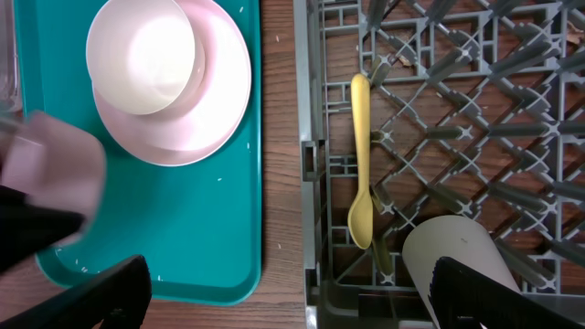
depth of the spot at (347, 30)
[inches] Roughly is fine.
11 in
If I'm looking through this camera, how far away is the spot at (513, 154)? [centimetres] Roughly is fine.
27 cm
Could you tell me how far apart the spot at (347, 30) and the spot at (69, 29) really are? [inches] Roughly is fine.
13 in
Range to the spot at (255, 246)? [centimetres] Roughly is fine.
33 cm
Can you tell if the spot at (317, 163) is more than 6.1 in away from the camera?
yes
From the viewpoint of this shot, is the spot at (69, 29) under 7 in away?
no
